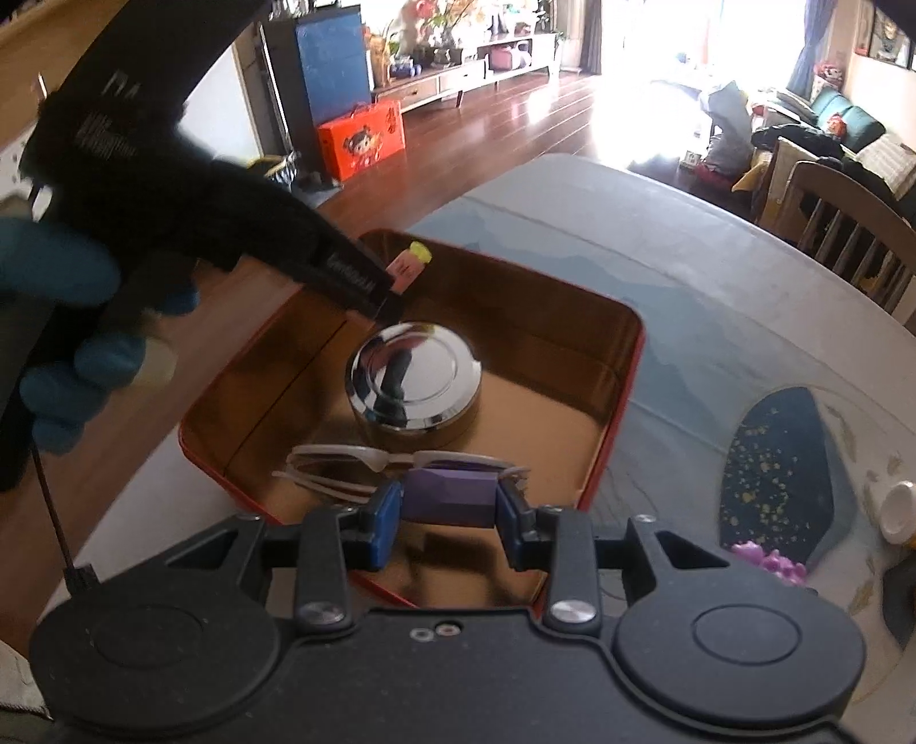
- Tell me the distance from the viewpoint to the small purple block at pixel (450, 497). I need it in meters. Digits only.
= 0.144
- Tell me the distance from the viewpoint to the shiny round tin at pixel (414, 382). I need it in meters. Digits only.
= 0.225
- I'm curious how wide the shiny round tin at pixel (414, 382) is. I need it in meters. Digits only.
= 0.075
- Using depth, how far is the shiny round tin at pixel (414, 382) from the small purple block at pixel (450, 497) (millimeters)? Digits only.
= 93
